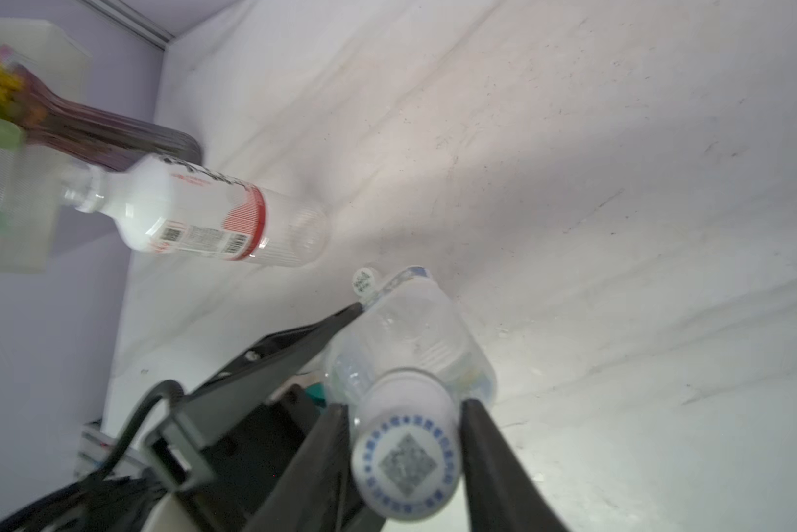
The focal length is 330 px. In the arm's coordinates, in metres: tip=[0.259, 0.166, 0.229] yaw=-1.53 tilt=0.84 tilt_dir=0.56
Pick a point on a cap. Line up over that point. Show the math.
Cap: at (406, 452)
Going straight down, the gripper lands at: (403, 419)
Gap right in the picture ≈ 0.009 m
Gap up in the picture ≈ -0.003 m
Picture right, in the arm's axes = (cos(yaw), sin(yaw)) = (cos(-1.53), sin(-1.53)) = (0.041, -0.999)
Picture up, in the arm's axes = (-sin(yaw), cos(yaw)) = (0.999, 0.041)
Move = gap right * picture right + gap up * picture up = 0.009 * (0.041, -0.999) + (-0.003) * (0.999, 0.041) = (-0.003, -0.009) m
New position = tip + move = (0.259, 0.166) + (-0.003, -0.009) = (0.256, 0.157) m
Distance to move = sqrt((-0.003)^2 + (-0.009)^2) = 0.009 m
Lined up to begin with (within 0.02 m)? 0.009 < 0.02, so yes
